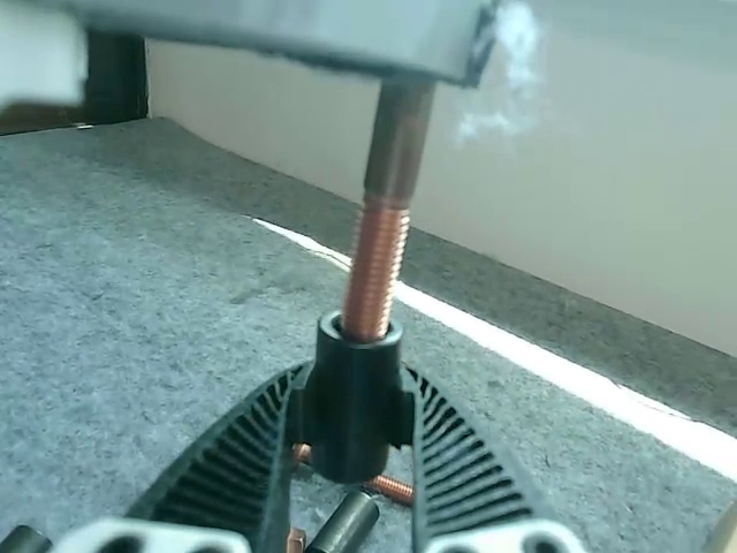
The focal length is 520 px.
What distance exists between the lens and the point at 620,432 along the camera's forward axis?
0.324m

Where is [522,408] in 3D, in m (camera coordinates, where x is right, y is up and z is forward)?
(0.089, -0.083, 0.329)

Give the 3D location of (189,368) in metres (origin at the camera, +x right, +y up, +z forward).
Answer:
(-0.116, -0.055, 0.314)

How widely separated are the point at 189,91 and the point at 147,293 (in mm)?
401

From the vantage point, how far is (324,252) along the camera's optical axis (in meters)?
0.468

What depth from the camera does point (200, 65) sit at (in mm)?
646

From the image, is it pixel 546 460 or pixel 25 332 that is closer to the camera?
pixel 546 460

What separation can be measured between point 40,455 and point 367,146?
0.405 metres

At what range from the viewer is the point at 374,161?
0.341 feet

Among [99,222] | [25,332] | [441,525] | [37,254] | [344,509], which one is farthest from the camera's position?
[99,222]

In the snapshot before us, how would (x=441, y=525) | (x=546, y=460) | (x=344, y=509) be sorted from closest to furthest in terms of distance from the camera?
(x=441, y=525) < (x=344, y=509) < (x=546, y=460)

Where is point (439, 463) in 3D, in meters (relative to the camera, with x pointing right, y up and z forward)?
(0.010, -0.033, 0.091)

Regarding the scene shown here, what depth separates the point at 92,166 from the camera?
556mm

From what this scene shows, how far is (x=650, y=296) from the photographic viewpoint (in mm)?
445

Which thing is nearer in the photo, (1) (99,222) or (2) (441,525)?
(2) (441,525)

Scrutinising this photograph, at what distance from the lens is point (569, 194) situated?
0.453m

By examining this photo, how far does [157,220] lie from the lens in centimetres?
47.2

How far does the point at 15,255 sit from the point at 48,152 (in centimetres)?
23.5

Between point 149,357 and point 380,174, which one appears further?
point 149,357

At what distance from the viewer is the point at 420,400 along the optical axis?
109 millimetres

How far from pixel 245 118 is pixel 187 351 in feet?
1.289

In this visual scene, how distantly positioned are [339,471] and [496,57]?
41.7 cm

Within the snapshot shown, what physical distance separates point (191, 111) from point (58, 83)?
0.159m
